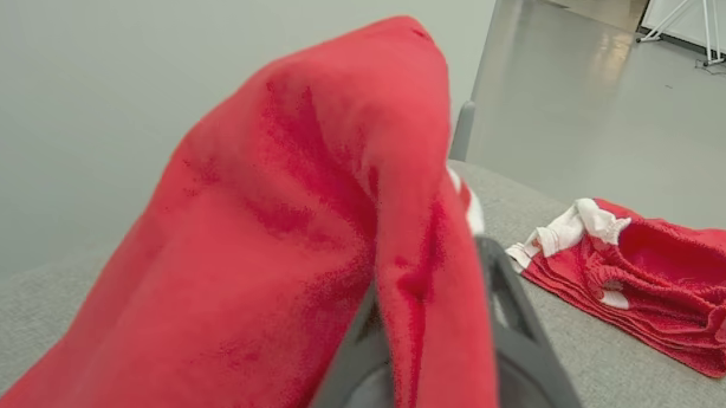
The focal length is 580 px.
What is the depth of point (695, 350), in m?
0.35
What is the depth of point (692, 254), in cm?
37.9
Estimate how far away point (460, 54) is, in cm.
99.1
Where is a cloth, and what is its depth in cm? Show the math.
Position in the image: (671, 280)
Edges: (618, 326), (672, 224)
Apparent size = √((672 - 618)² + (326 - 224)²) = 115 px
Actual size ≈ 7.8 cm
Depth = focal length · actual size / apparent size = 580 · 7.8 / 115 = 39.3 cm
